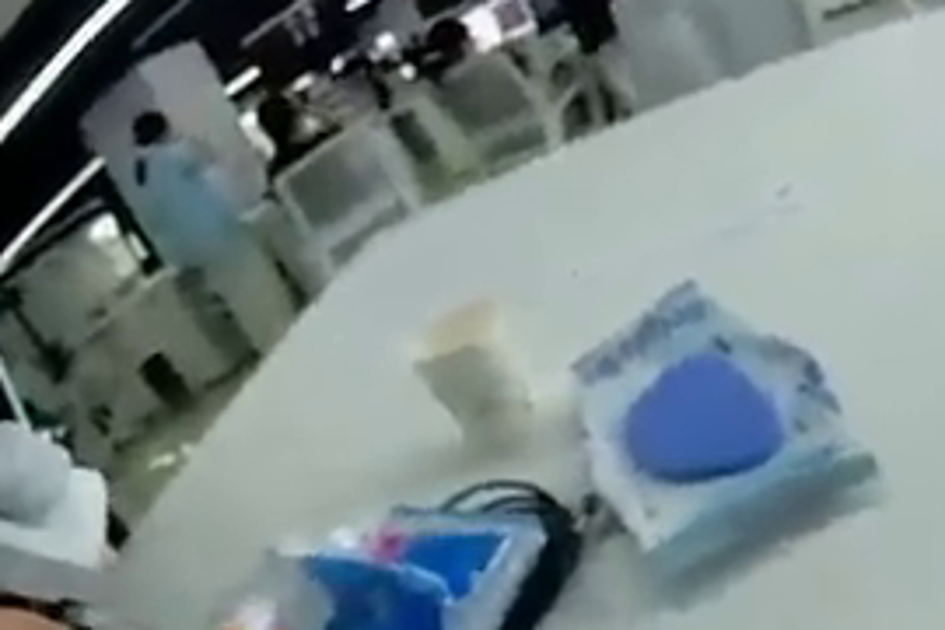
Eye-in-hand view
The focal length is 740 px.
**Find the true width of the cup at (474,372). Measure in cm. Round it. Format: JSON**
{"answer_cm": 6}

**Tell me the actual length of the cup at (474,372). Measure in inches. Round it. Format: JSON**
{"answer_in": 4}

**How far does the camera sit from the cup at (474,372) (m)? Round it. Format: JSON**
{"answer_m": 0.44}

